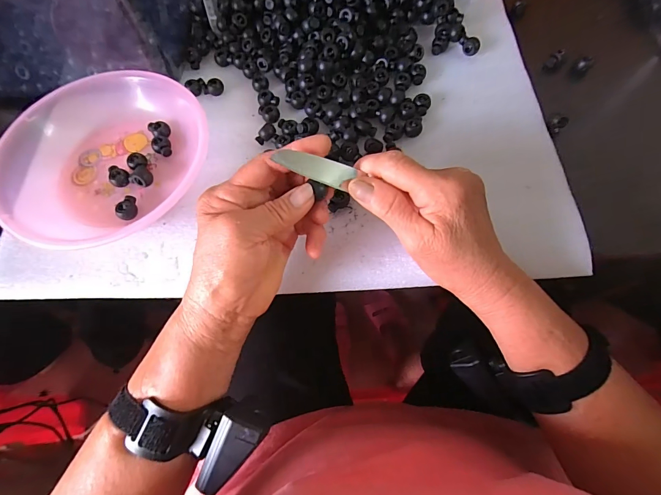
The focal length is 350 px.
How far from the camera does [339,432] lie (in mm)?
337

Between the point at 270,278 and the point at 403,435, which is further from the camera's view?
the point at 403,435

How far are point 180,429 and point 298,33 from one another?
0.384 meters

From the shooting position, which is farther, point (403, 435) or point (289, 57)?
point (289, 57)

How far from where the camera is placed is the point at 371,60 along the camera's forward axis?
370 millimetres

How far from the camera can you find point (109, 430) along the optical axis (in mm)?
236

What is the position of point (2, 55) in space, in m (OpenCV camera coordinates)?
(-0.366, -0.214, 0.387)

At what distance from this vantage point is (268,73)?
0.378 metres

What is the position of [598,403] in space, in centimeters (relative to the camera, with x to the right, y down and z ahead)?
(19.0, 11.0, 24.6)

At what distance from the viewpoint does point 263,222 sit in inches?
9.16

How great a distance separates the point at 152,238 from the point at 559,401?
0.354 meters

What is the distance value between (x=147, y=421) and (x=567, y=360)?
0.951 ft

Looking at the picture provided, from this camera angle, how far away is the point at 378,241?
0.998 ft

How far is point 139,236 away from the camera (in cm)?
31.3

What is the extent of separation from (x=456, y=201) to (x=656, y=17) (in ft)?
1.315

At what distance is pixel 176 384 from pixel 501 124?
368 mm

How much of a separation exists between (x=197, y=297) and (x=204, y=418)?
91mm

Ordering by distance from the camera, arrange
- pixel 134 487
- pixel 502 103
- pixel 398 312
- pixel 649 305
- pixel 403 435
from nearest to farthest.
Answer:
pixel 134 487, pixel 403 435, pixel 502 103, pixel 649 305, pixel 398 312

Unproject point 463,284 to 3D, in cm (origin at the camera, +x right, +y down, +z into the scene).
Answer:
(9.3, 2.6, 24.4)

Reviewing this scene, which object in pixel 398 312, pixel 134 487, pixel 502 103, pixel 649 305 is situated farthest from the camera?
pixel 398 312

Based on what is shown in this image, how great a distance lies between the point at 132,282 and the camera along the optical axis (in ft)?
1.003

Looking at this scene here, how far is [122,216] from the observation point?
0.313m

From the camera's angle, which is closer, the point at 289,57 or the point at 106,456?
the point at 106,456
